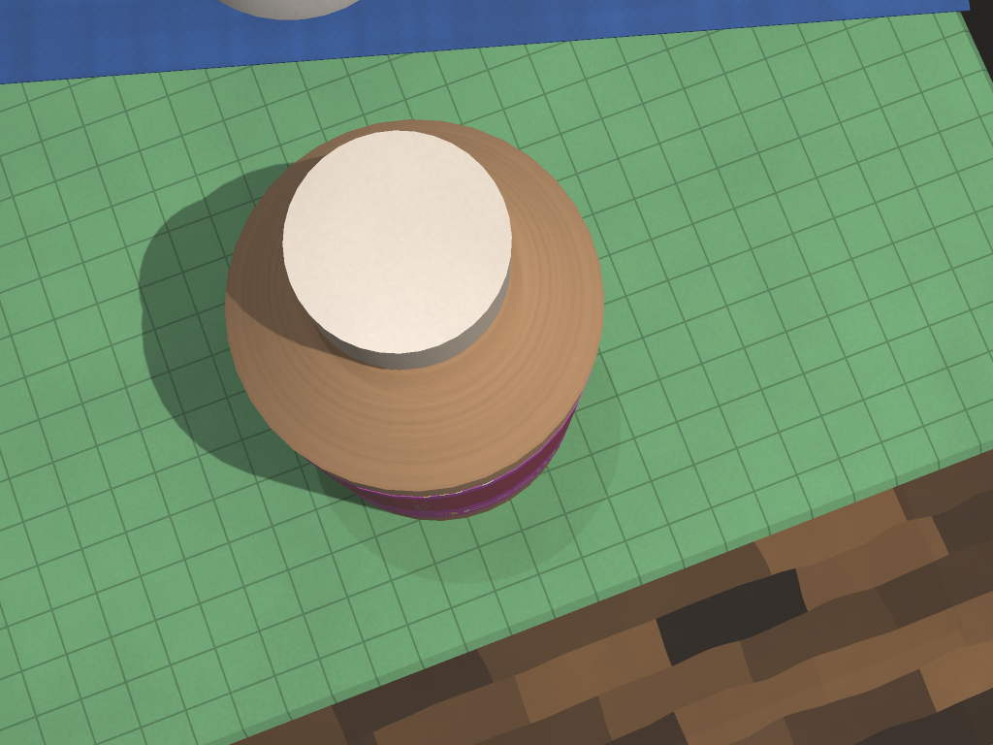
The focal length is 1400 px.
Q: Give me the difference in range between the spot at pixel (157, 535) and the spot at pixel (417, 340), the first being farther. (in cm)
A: 12.1 centimetres
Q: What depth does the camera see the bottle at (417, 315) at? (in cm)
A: 18.2 centimetres
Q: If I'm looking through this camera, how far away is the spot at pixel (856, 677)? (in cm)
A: 96.7 centimetres
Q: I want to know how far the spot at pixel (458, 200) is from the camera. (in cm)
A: 18.4 centimetres
